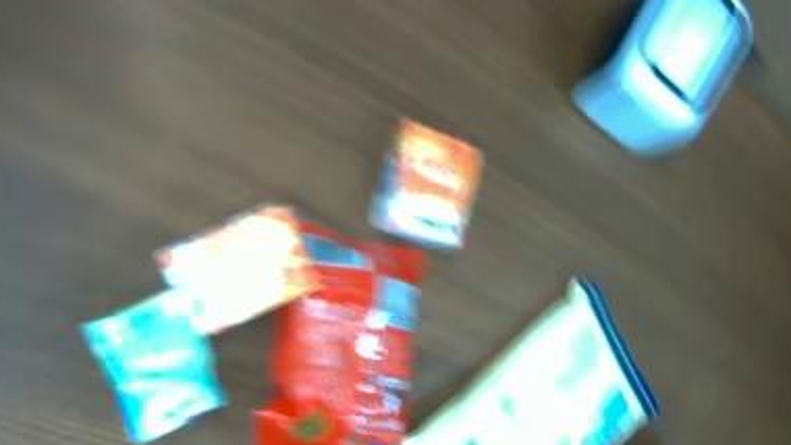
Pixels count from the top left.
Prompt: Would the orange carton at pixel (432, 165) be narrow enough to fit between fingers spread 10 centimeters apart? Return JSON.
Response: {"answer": true}

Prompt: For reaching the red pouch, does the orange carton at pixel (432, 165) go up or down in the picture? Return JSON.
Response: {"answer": "down"}

